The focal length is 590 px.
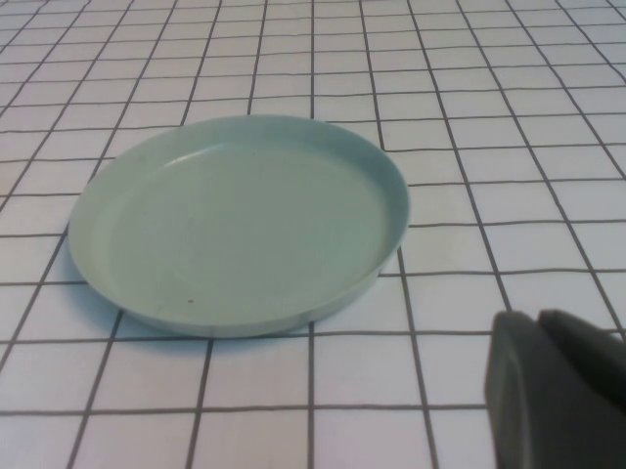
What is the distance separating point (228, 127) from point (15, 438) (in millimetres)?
232

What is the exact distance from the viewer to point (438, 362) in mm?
273

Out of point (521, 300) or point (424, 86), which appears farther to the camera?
point (424, 86)

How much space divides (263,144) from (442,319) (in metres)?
0.182

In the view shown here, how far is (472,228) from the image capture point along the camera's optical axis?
1.138 ft

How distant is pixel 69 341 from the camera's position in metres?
0.295

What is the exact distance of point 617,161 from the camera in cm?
39.2

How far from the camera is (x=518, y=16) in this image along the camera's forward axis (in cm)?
59.9

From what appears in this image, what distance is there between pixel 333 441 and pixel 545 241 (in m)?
0.172

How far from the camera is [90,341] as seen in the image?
0.968 feet

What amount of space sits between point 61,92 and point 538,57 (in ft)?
1.369

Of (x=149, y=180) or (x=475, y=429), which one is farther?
(x=149, y=180)

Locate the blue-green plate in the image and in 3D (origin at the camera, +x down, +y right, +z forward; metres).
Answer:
(235,225), at (-0.013, -0.045, 0.351)

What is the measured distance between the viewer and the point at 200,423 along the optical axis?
255 millimetres

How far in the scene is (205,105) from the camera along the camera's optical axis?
0.487 m

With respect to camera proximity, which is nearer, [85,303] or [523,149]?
[85,303]

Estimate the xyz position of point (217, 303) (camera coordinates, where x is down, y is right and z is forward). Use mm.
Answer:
(29, -48, 305)

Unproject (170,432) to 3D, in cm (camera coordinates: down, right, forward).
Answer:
(7.9, -6.0, 25.3)
